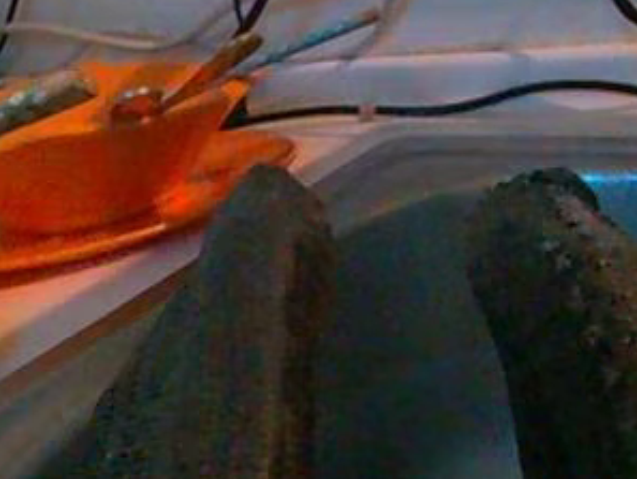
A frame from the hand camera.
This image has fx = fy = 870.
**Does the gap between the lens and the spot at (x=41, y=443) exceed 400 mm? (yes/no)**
no

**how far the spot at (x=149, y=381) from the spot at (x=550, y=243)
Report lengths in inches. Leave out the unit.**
1.5

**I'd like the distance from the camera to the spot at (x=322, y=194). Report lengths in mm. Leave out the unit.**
445

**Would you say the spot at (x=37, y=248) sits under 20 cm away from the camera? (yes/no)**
no

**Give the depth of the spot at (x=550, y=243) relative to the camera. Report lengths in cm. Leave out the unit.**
8.1

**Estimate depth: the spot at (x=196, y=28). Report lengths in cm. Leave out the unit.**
59.5

